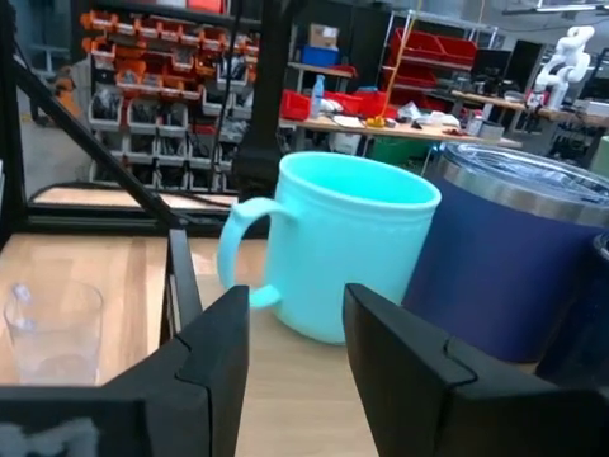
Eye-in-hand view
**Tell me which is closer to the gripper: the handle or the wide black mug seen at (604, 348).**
The handle

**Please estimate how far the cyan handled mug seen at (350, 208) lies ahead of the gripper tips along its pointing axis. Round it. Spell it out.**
Eight centimetres

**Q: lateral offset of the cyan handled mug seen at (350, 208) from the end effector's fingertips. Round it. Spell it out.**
Right three centimetres

